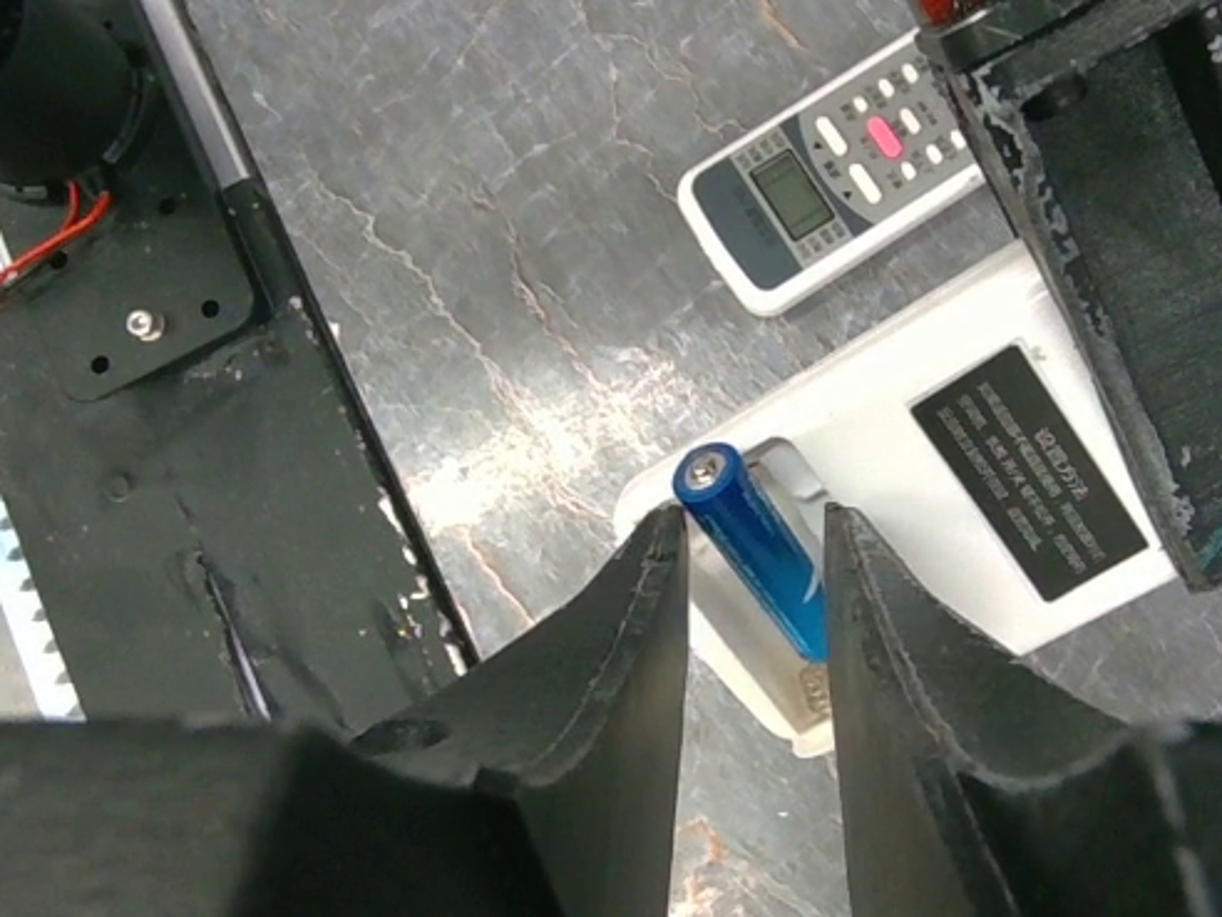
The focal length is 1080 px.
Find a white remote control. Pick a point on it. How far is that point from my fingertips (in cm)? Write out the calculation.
Where the fingertips would meet: at (754, 529), depth ≈ 14.9 cm
White remote control: at (853, 167), depth ≈ 33.7 cm
Ahead = object depth − fingertip depth = 33.7 − 14.9 = 18.8 cm
Right of the fingertips ≈ 2.9 cm
Down from the fingertips ≈ -9.2 cm
Total distance = √(ahead² + right² + down²) = √(18.8² + 2.9² + (-9.2)²) = 21.1 cm
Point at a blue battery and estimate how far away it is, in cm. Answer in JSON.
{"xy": [721, 500], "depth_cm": 14.5}
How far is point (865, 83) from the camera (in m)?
0.341
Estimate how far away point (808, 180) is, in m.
0.337
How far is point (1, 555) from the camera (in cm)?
34.5
